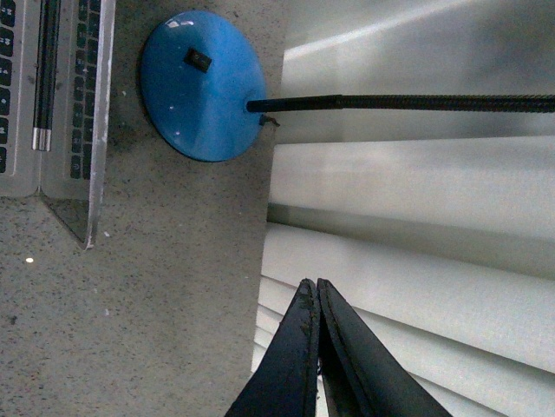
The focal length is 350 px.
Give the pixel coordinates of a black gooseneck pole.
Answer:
[408,102]

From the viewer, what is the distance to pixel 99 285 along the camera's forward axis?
0.291 m

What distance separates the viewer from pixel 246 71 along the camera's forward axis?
34.9 centimetres

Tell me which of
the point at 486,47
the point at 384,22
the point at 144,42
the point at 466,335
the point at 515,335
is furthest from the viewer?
the point at 384,22

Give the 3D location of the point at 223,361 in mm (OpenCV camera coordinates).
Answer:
(-64, 173, 400)

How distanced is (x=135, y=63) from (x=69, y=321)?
0.221m

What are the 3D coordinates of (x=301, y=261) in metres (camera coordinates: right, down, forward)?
(0.026, 0.054, 0.382)

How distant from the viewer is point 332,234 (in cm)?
38.7

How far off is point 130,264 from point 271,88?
9.97 inches

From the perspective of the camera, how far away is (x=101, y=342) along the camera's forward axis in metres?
0.296

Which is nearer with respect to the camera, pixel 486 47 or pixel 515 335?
pixel 515 335

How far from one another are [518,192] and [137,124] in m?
0.303

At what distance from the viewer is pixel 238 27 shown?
0.366 meters

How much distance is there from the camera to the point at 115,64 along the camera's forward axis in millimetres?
282

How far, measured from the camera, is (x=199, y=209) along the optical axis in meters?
0.355

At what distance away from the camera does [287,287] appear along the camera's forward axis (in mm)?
399

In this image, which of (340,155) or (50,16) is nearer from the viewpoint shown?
(50,16)

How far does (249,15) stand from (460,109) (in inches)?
10.44
